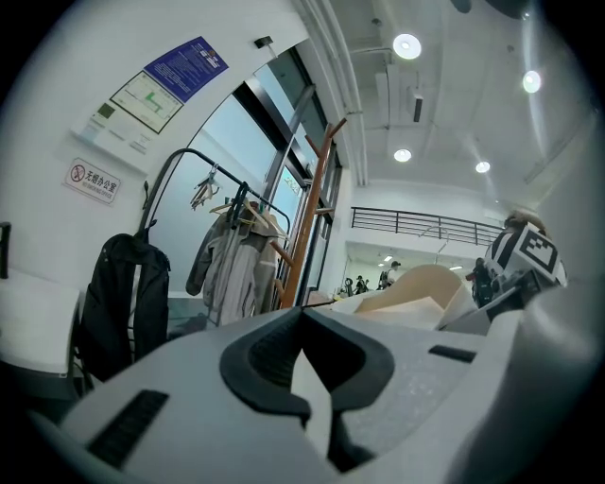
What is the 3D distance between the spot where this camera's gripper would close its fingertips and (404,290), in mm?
145

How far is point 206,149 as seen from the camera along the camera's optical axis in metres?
0.875

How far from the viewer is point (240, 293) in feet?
2.663

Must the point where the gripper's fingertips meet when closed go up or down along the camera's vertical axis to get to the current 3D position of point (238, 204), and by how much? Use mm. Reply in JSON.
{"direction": "up", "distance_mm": 257}

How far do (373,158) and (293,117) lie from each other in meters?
3.792

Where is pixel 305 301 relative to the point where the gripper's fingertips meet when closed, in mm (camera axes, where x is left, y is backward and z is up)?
(-91, -2753, -1260)

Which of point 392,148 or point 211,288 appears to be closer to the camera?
point 211,288

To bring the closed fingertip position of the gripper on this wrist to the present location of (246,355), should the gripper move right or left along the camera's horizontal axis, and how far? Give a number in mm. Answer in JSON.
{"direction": "left", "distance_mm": 32}

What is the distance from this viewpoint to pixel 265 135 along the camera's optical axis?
4.631ft

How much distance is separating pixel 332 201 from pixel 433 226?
11.451 feet

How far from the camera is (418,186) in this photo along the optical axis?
13.776ft

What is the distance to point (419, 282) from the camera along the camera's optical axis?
0.154 m

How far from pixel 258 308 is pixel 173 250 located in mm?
699

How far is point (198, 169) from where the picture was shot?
844mm

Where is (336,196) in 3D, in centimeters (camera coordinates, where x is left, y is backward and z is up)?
(-102.3, -402.8, 125.4)

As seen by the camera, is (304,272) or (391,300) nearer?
(391,300)

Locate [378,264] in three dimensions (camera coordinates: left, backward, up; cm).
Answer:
(-279.8, -475.5, -92.0)

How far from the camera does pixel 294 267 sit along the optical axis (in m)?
0.388

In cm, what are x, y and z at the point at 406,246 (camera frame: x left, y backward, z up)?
(-333.1, -390.2, -23.5)

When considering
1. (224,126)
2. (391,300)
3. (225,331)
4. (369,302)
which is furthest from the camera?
(224,126)

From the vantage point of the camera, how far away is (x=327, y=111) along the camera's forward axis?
251.8 centimetres

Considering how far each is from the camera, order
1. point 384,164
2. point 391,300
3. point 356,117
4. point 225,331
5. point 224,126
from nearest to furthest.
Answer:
point 225,331 → point 391,300 → point 224,126 → point 356,117 → point 384,164

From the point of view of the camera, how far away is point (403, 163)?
402.5cm

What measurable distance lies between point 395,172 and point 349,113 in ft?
9.971

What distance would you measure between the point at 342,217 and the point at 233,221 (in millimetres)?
3463

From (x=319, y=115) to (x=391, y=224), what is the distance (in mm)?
3802

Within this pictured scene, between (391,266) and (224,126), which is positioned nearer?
(224,126)
